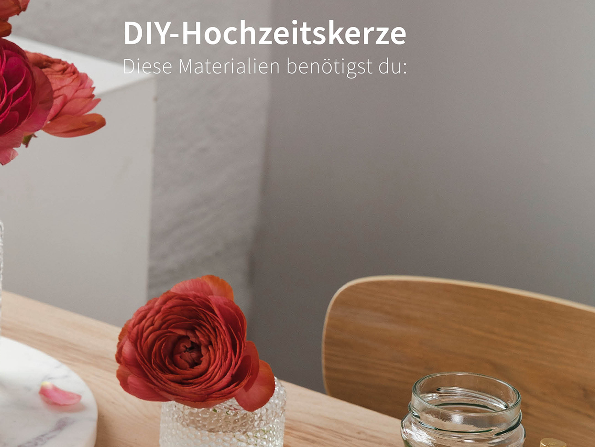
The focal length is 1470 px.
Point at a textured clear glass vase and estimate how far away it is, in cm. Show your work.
Pixel: (223, 437)
Edge pixels: (159, 443), (283, 430)
Size in pixels = √((283 − 159)² + (443 − 430)²) = 125 px
Physical size ≈ 8.8 cm
Depth = focal length × physical size ÷ size in pixels = 1470 × 8.8 ÷ 125 = 103.5 cm
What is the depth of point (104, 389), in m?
1.18
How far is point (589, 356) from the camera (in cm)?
127.5
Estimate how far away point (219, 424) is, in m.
1.03
